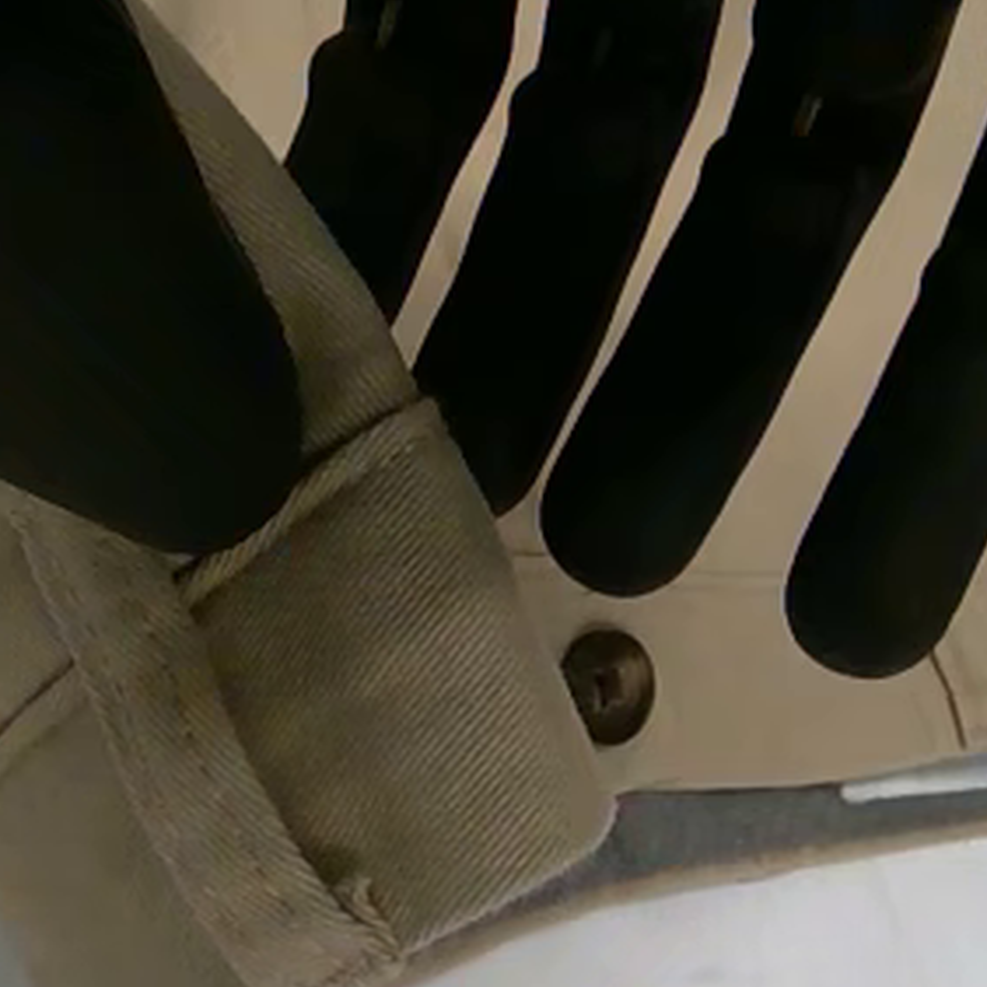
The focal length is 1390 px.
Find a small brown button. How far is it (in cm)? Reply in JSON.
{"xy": [610, 673], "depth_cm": 23.8}
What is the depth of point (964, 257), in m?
0.12
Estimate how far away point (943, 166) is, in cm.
34.7
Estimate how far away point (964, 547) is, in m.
0.12
